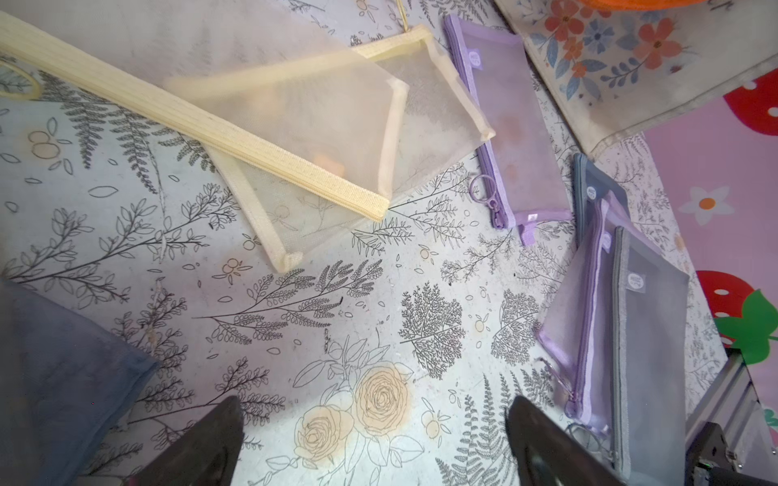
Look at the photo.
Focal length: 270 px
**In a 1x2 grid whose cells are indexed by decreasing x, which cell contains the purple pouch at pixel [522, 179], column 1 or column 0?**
column 0

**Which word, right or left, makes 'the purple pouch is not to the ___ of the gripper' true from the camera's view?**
left

